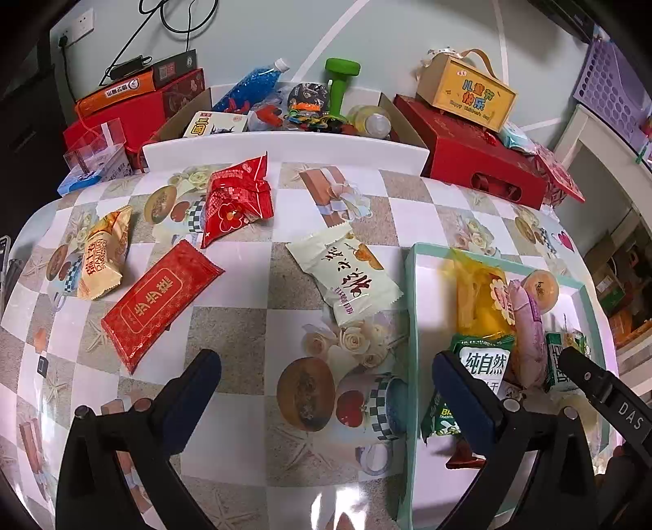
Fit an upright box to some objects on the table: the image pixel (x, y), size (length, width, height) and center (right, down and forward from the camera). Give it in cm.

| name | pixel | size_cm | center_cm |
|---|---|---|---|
| white snack package | [349, 278] | [8.6, 5.9, 1.9] | [1.5, 0.4, 20.4] |

